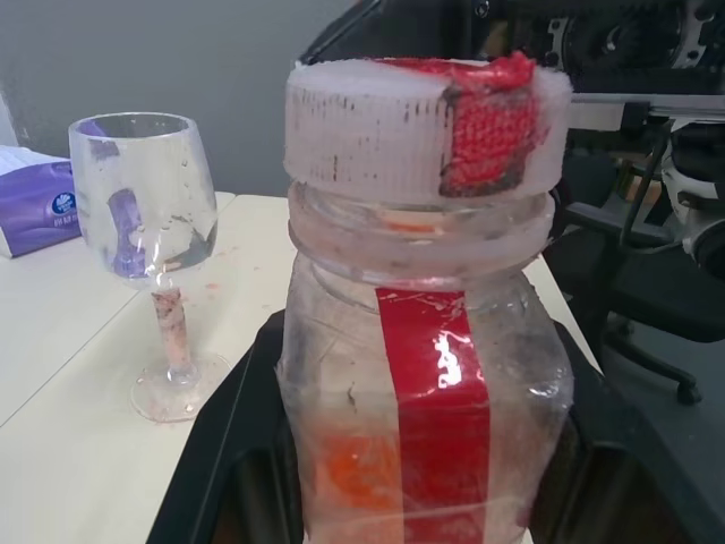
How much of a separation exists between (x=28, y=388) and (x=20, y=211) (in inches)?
9.21

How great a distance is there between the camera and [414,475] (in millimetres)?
61

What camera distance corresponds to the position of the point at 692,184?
0.261 metres

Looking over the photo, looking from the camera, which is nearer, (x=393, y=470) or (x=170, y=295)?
(x=393, y=470)

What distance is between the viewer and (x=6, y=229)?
0.436m

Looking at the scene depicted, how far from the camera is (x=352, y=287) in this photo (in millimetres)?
63

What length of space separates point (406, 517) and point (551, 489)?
2.2 cm

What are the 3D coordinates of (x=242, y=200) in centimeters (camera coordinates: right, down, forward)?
(-16.6, -10.0, 61.5)

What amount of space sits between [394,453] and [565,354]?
0.097 ft

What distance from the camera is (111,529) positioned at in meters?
0.221

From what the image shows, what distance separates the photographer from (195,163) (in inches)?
8.65

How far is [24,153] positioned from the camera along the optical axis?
1.664 feet

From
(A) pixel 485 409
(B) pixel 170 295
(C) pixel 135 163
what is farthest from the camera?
(B) pixel 170 295

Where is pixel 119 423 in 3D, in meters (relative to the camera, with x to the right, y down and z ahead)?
(-0.153, 0.094, 0.277)

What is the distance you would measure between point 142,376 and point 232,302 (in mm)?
105

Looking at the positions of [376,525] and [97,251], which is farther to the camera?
[97,251]

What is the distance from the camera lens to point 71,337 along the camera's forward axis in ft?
1.135
